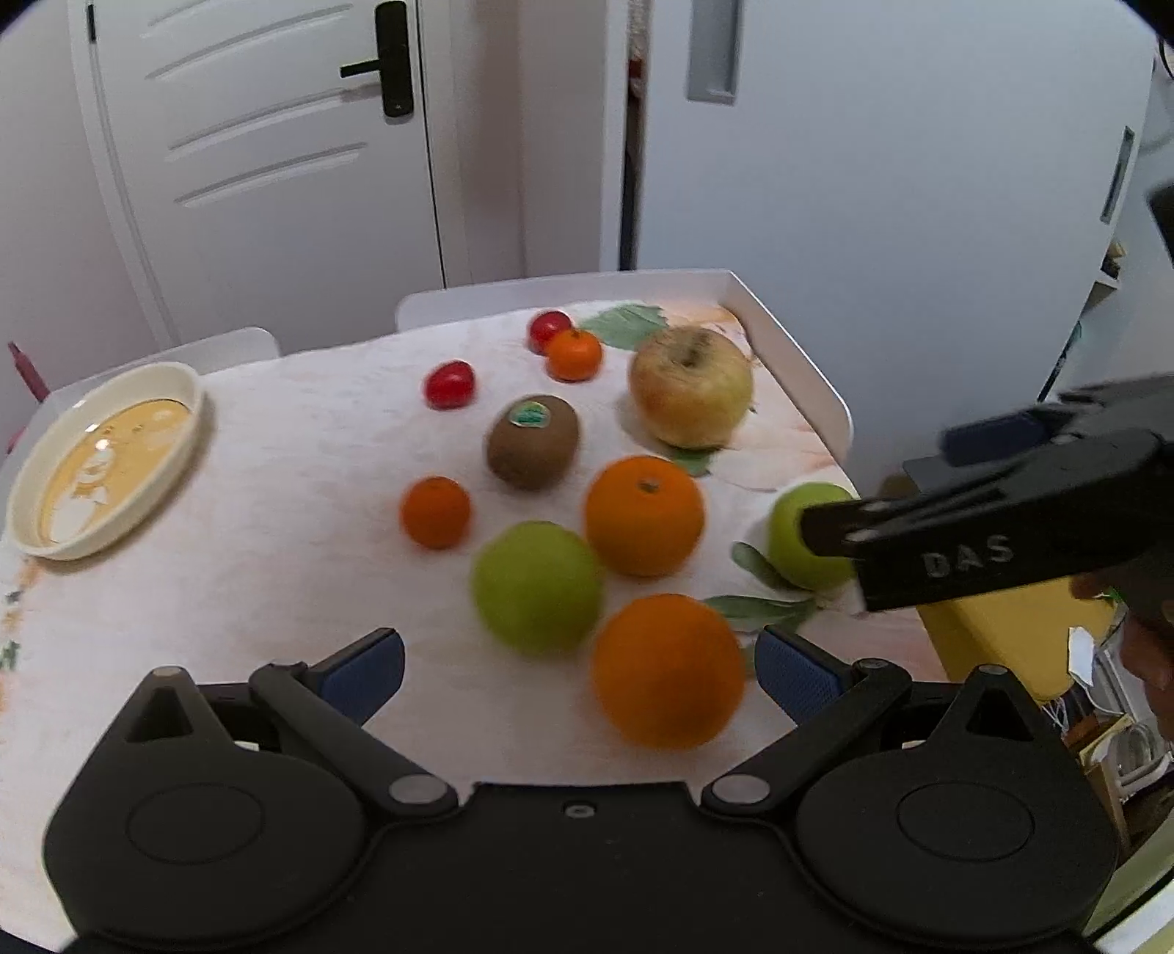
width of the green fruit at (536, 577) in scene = 5.3 centimetres.
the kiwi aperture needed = 4.6 centimetres.
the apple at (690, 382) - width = 7.0 centimetres.
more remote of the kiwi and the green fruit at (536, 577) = The kiwi.
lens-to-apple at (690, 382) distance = 28.6 centimetres.
